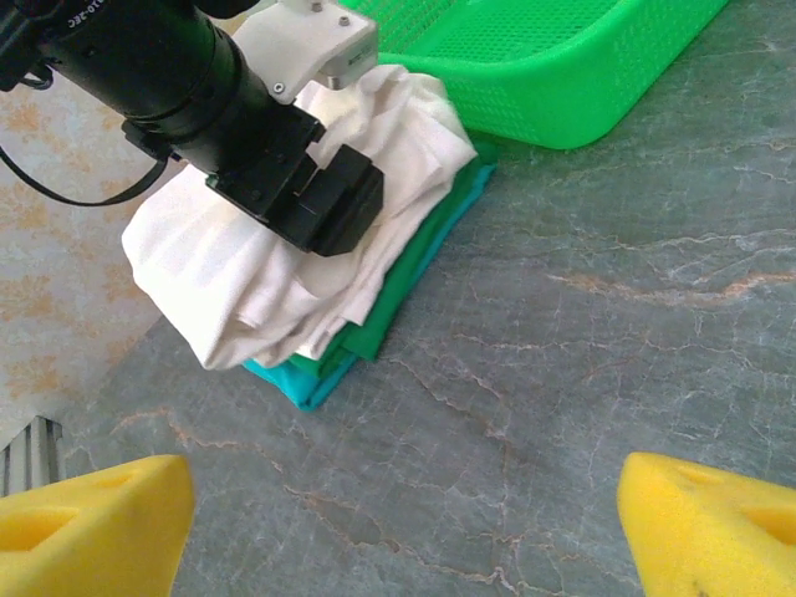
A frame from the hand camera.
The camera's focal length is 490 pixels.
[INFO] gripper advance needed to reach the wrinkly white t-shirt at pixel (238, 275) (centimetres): 18.1
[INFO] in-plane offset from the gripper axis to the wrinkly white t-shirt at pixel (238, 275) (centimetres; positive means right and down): -9.3, 3.7
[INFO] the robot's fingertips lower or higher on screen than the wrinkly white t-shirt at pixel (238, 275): lower
